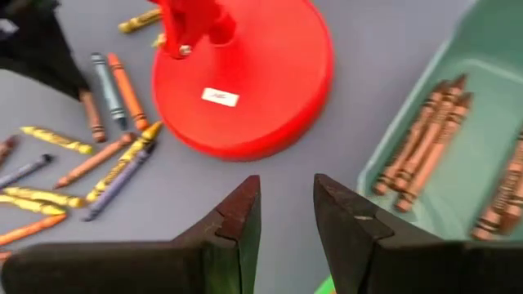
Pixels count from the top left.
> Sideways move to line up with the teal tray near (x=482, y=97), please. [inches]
My estimate is 5.4 inches right.
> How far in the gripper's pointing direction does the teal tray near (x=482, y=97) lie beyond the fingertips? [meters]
0.081 meters forward.
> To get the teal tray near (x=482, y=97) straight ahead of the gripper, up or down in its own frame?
It's up.
